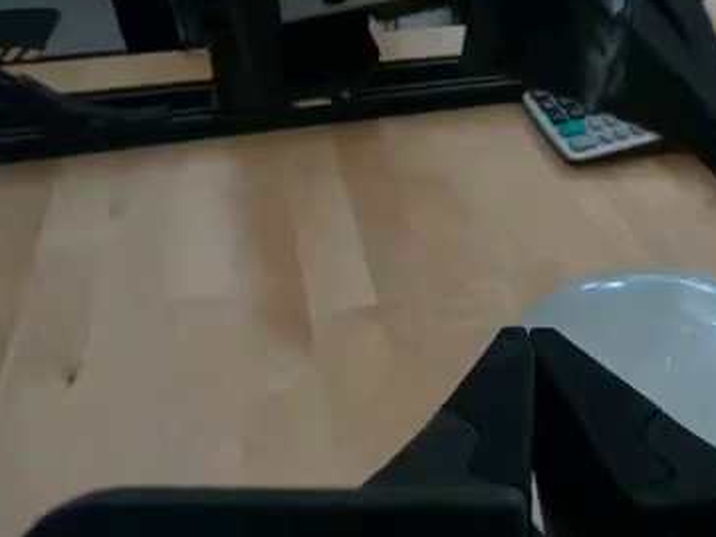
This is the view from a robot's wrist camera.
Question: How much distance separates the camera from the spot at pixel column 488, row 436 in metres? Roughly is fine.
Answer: Maybe 0.07 metres.

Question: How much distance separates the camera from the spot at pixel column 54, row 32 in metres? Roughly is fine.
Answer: Maybe 2.30 metres.

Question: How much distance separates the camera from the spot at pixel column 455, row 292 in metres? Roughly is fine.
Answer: Maybe 0.41 metres.

